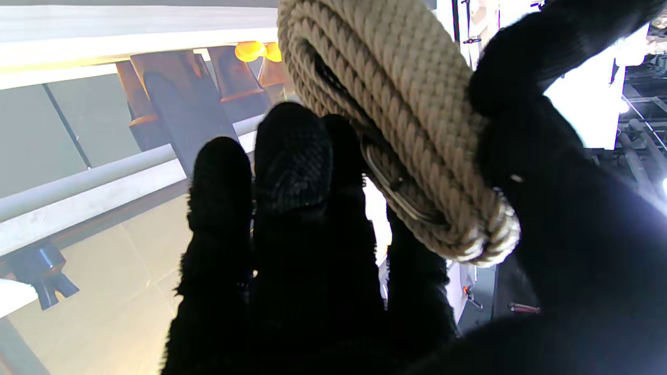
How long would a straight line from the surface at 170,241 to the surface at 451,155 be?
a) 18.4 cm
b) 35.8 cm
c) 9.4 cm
b
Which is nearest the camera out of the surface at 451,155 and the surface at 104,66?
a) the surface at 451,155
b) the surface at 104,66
a
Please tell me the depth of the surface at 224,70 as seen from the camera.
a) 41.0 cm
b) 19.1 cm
a
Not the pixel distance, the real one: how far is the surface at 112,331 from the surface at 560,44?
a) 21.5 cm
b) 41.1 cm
b
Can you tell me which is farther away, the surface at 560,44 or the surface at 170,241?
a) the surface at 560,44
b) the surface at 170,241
b
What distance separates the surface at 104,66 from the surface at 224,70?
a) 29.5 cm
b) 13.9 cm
b
